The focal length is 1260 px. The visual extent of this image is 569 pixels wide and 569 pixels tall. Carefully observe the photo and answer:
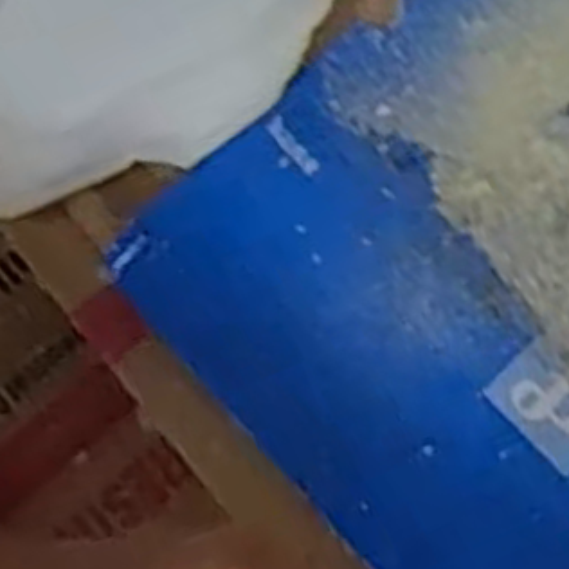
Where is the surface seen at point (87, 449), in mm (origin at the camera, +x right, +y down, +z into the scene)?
(-93, 77, 611)

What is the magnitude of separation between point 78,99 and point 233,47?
0.07 metres

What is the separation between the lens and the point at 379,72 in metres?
0.54

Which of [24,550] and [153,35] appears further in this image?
[153,35]

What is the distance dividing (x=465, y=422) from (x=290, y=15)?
18.4 cm

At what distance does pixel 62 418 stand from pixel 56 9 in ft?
0.66

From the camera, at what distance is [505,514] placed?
1.627ft

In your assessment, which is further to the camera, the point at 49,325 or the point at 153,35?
the point at 49,325

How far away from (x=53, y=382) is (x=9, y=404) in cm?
2.3

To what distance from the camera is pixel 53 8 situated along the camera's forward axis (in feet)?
1.66

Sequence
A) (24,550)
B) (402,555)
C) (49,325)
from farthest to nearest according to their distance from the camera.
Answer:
(49,325)
(402,555)
(24,550)

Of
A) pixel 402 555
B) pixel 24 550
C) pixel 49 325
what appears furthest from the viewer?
pixel 49 325

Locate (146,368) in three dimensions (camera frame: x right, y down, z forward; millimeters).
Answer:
(-57, 35, 537)

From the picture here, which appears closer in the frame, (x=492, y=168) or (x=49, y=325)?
(x=492, y=168)

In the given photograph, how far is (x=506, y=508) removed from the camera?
1.626ft

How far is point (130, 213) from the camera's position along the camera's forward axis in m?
0.54

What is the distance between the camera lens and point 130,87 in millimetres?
517

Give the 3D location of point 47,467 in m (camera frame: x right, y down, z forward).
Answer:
(-0.111, 0.086, 0.613)

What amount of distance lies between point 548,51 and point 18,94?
0.22m

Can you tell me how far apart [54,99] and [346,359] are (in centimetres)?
15.7

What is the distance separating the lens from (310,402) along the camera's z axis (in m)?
0.51

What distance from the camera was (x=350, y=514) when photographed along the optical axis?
0.50 metres

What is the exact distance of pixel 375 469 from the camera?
1.652 feet
